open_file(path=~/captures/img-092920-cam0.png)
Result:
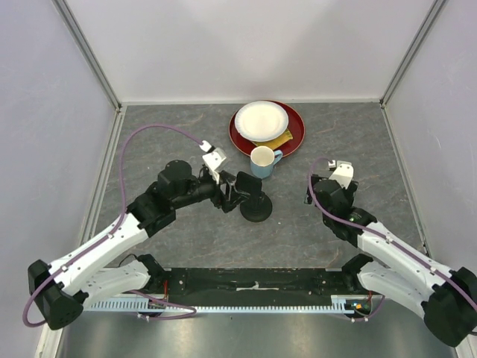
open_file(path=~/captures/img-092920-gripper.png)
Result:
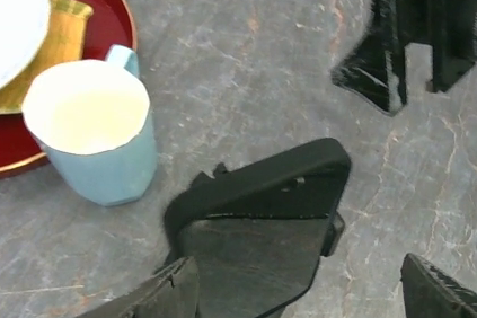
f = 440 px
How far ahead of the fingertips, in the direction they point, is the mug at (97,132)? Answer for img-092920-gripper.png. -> 15.7 cm.
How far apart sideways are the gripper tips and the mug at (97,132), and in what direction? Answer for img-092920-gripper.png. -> 14.2 cm left.
